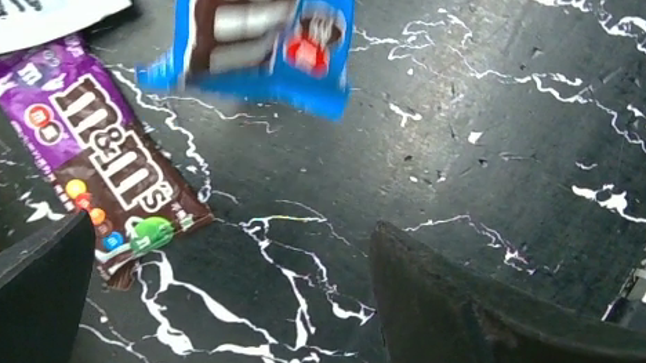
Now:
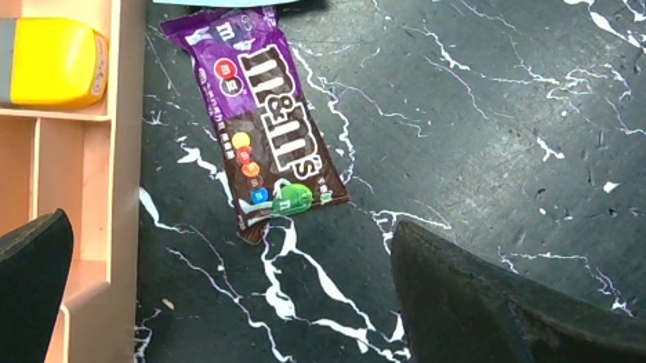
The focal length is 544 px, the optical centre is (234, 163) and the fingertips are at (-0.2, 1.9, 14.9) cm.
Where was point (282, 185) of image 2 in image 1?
[134, 223]
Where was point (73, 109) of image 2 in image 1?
out of view
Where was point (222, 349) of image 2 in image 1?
out of view
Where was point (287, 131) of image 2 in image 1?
[124, 165]
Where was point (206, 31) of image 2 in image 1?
[9, 78]
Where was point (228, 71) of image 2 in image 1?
[42, 117]
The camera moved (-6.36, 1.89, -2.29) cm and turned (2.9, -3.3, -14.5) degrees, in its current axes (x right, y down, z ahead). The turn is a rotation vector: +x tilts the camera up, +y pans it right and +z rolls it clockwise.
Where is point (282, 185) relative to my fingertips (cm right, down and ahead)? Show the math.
Match in image 1: (134, 223)
Lens distortion: small
Without the rotation = (134, 223) rotated by (-2.9, 3.3, 14.5) degrees = (150, 227)
Shift in x = 150 − 282 = -132 px
Pixels from centre = 150 − 234 = -84 px
Depth = (focal length × move right − pixels from centre × move ahead) / shift = (544 × (-6.36) − (-84) × (-2.29)) / (-132) = (-3459.84 − 192.36) / (-132) = -3652.2 / (-132) = 27.7 cm
Right of the camera = (x − centre x) × depth / focal length = (282 − 234) × 27.7 / 544 = 2.4 cm
Down from the camera = (y − centre y) × depth / focal length = (185 − 163) × 27.7 / 544 = 1.1 cm
From the fingertips = (right, down, depth) − fingertips = (2.4, 1.1, 27.7) − (-0.2, 1.9, 14.9) = (2.6, -0.8, 12.8) cm
Is that point where the fingertips would close? no
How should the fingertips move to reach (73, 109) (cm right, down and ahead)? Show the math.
Match in image 1: out of view, so can't triangulate
Depth ≈ 27.5 cm
Right of the camera = (x − centre x) × depth / focal length = (73 − 234) × 27.5 / 544 = -8.1 cm
Down from the camera = (y − centre y) × depth / focal length = (109 − 163) × 27.5 / 544 = -2.7 cm
From the fingertips = (right, down, depth) − fingertips = (-8.1, -2.7, 27.5) − (-0.2, 1.9, 14.9) = (-7.9, -4.6, 12.6) cm
Is that point where the fingertips would close? no
